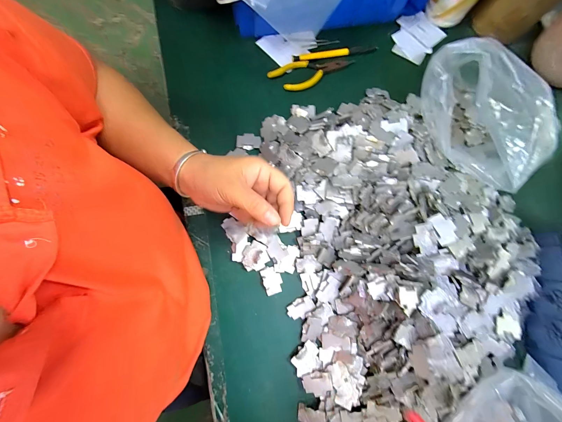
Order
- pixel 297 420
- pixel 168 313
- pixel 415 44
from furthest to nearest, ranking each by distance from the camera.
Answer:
pixel 415 44 → pixel 297 420 → pixel 168 313

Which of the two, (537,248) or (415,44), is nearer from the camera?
(537,248)

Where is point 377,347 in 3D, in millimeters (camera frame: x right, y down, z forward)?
(118, 167, 295)

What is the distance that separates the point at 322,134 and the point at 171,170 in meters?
0.201

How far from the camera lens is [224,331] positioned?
0.322 metres

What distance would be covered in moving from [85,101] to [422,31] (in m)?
0.501

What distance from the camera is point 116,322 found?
0.184m

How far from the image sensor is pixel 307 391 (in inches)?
11.77

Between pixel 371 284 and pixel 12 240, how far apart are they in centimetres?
31.0

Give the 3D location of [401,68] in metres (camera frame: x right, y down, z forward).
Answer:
(0.204, -0.240, 0.408)

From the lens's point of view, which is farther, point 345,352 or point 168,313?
point 345,352

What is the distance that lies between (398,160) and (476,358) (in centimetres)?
25.1

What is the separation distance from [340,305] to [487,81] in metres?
0.320

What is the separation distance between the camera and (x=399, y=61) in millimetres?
406

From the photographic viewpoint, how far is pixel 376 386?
30.2 centimetres

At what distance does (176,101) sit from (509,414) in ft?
2.059

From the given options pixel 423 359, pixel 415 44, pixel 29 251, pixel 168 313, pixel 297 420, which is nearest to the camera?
pixel 29 251

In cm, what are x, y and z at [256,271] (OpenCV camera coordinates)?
(-3.3, 8.3, 33.3)

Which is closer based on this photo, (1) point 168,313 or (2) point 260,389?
(1) point 168,313

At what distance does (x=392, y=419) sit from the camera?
11.03 inches

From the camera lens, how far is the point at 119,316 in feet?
0.609

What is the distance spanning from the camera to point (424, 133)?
327 mm

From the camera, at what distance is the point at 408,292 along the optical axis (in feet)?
0.931
